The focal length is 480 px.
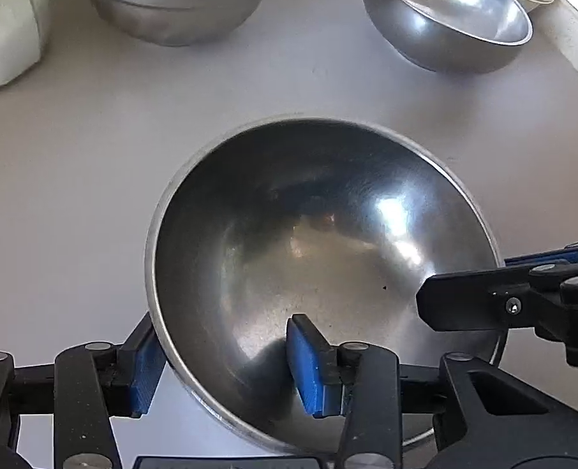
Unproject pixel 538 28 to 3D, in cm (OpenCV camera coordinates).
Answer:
(24.7, -19.3, 38.3)

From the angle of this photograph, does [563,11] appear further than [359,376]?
Yes

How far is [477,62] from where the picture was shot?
25.6 cm

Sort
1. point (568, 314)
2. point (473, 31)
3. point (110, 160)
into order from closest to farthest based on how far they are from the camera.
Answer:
point (568, 314), point (110, 160), point (473, 31)

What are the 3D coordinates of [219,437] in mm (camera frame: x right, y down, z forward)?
(-23, 73, 159)

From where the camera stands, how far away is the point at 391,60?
0.291 metres

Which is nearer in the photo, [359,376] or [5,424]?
[5,424]

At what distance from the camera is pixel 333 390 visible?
10.4 centimetres

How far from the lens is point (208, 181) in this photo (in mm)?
151

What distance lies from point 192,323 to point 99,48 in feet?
0.617

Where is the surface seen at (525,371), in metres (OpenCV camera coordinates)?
(0.111, 0.064, 0.196)

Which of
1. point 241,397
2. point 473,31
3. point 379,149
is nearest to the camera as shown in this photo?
point 241,397

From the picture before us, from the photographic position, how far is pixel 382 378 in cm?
9.2

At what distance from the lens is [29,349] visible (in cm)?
15.7

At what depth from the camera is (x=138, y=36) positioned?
0.748 feet

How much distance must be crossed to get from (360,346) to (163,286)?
58mm

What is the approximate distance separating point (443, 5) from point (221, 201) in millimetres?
242

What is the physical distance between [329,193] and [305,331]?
0.059m

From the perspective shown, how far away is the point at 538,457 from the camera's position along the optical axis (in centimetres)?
6.0

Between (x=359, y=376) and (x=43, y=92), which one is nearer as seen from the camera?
(x=359, y=376)

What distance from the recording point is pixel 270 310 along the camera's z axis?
162mm

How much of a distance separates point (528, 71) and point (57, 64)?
13.45 inches

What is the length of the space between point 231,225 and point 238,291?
0.023 metres
